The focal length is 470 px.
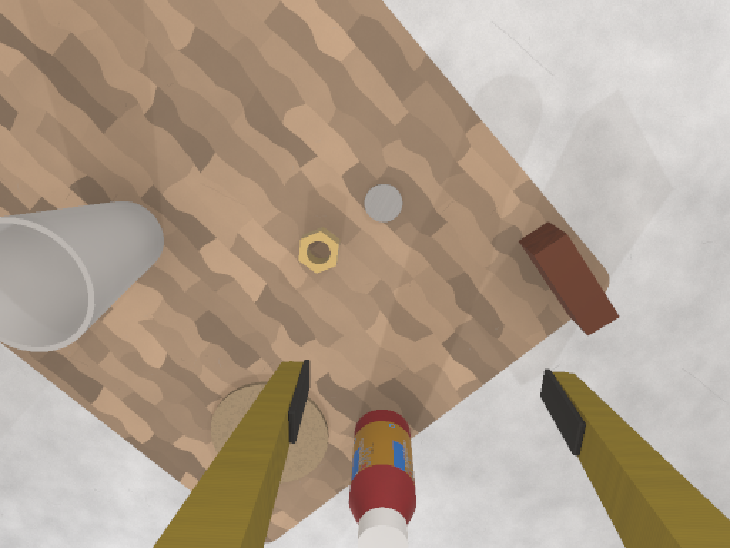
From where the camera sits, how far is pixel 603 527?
1.316 feet

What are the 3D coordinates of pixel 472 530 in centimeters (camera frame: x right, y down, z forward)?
(9.2, 22.0, 40.7)

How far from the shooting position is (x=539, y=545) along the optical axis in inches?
16.14

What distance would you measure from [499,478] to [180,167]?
34.2 cm

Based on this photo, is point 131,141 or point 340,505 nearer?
point 131,141

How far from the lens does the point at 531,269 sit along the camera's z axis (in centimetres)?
33.0

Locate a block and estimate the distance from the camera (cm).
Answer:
[569, 277], 29.5 cm

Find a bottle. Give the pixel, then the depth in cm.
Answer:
(382,480), 30.0 cm

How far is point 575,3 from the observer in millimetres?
277

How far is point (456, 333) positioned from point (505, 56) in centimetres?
18.6

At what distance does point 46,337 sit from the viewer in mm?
252

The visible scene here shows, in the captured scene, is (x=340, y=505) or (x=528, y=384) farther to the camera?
(x=340, y=505)

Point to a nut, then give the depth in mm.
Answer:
(312, 260), 323 mm

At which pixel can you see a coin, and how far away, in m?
(382, 203), 0.316 m

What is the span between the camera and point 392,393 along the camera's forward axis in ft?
1.198

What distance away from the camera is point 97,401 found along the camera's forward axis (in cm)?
37.6

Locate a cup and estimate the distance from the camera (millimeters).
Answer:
(53, 277), 289 millimeters

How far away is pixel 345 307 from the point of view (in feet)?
1.127

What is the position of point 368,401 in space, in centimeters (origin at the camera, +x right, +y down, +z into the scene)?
(0.3, 9.9, 36.8)

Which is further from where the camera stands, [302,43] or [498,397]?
[498,397]

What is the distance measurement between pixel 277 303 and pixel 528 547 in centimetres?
30.5
